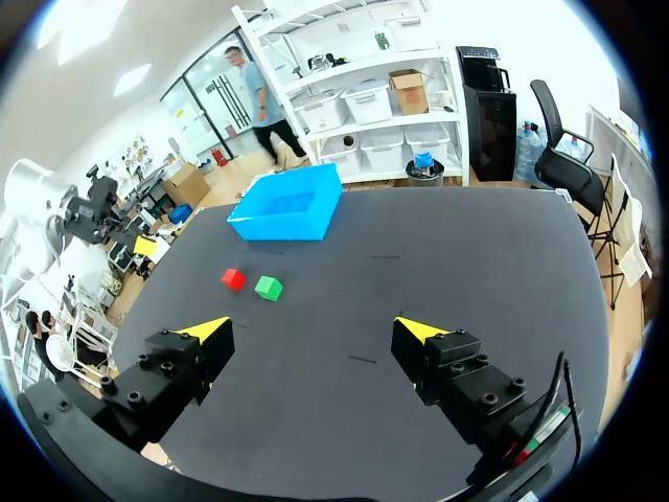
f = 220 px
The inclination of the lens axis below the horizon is 45 deg.
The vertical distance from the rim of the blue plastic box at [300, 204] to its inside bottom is 70 millimetres.
